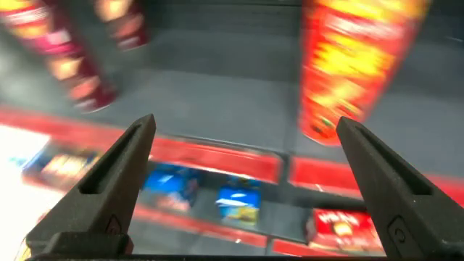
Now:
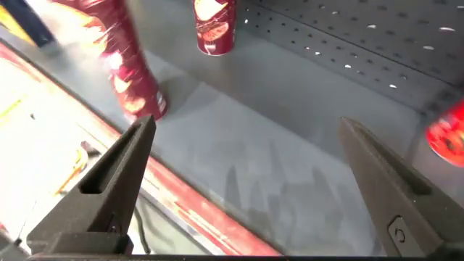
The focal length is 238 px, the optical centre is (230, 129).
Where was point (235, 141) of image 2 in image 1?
[178, 96]
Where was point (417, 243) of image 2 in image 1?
on the gripper
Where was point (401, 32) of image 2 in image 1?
out of view
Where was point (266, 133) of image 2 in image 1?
[201, 83]
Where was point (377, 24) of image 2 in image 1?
out of view
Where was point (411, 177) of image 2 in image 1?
on the gripper
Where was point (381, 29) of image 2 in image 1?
out of view
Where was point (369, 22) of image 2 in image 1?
out of view
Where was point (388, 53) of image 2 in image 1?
out of view
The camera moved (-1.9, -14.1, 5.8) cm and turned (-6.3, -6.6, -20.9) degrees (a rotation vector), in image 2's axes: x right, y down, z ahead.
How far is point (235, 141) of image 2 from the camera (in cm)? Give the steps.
Same point in image 1: (178, 96)
Lens distortion: small
With the camera's turn undone = (178, 96) rotated by (6.3, 6.6, 20.9) degrees = (225, 58)
Shift in y = 58 - 141 = -83 px
Pixels from centre = 58 - 129 = -71 px
Depth = (focal length · move down - pixels from centre · move ahead) / shift = (238 · (-14.1) - (-71) · 5.8) / (-83) = (-3355.8 - (-411.8)) / (-83) = -2944 / (-83) = 35.5 cm
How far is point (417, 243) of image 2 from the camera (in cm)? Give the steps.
Same point in image 1: it moves with the camera, so can't triangulate
Depth by eye ≈ 7.0 cm
